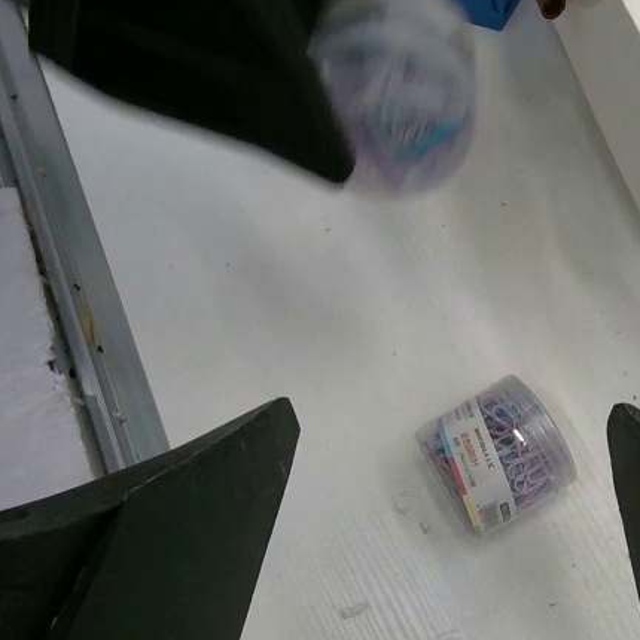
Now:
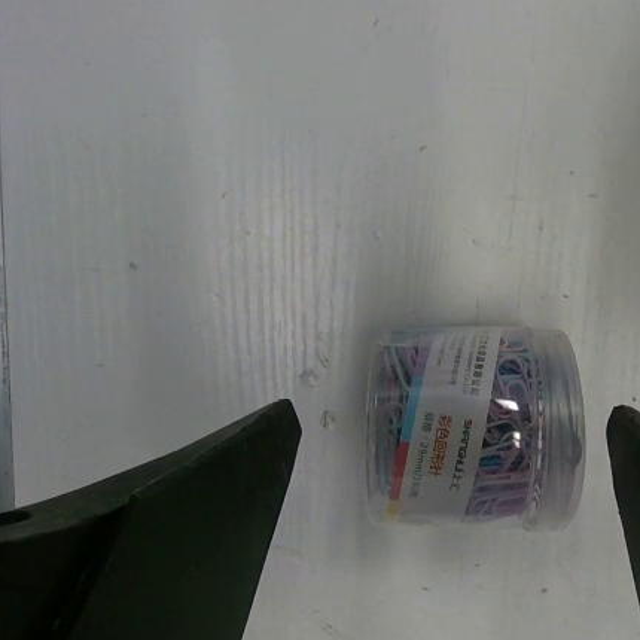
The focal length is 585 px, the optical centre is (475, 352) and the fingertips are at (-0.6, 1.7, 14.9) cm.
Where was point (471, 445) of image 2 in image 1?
[485, 441]
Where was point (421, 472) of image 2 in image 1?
[468, 468]
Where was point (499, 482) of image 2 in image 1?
[520, 462]
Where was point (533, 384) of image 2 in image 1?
[504, 403]
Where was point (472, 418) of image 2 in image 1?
[477, 427]
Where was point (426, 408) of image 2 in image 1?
[451, 436]
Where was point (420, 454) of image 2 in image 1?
[462, 459]
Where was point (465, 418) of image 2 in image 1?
[473, 428]
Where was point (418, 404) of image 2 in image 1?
[446, 436]
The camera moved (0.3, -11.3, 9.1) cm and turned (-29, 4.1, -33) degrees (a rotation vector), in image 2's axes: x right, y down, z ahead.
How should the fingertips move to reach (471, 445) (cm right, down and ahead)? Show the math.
Match in image 1: (485, 441)
Lens distortion: small
With the camera's turn undone = (485, 441) rotated by (29, -4.1, 33) degrees = (479, 130)
Parallax in y = 130 − 445 = -315 px
Pixels from centre = 130 − 352 = -222 px
Depth = (focal length × move down − pixels from centre × move ahead) ÷ parallax = (585 × (-11.3) − (-222) × 9.1) ÷ (-315) = (-6610.5 − (-2020.2)) ÷ (-315) = -4590.3 ÷ (-315) = 14.6 cm
Right of the camera = (x − centre x) × depth ÷ focal length = (471 − 475) × 14.6 ÷ 585 = -0.1 cm
Down from the camera = (y − centre y) × depth ÷ focal length = (445 − 352) × 14.6 ÷ 585 = 2.3 cm
Offset = (right, down, depth) − fingertips = (-0.1, 2.3, 14.6) − (-0.6, 1.7, 14.9) = (0.5, 0.6, -0.3) cm
Between the fingers? yes
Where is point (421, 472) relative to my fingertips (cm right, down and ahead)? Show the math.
Match in image 1: (468, 468)
Lens distortion: small
With the camera's turn undone = (468, 468) rotated by (29, -4.1, 33) degrees = (449, 145)
Parallax in y = 145 − 472 = -327 px
Pixels from centre = 145 − 352 = -207 px
Depth = (focal length × move down − pixels from centre × move ahead) ÷ parallax = (585 × (-11.3) − (-207) × 9.1) ÷ (-327) = (-6610.5 − (-1883.7)) ÷ (-327) = -4726.8 ÷ (-327) = 14.5 cm
Right of the camera = (x − centre x) × depth ÷ focal length = (421 − 475) × 14.5 ÷ 585 = -1.3 cm
Down from the camera = (y − centre y) × depth ÷ focal length = (472 − 352) × 14.5 ÷ 585 = 3.0 cm
Offset = (right, down, depth) − fingertips = (-1.3, 3.0, 14.5) − (-0.6, 1.7, 14.9) = (-0.7, 1.3, -0.4) cm
Between the fingers? yes
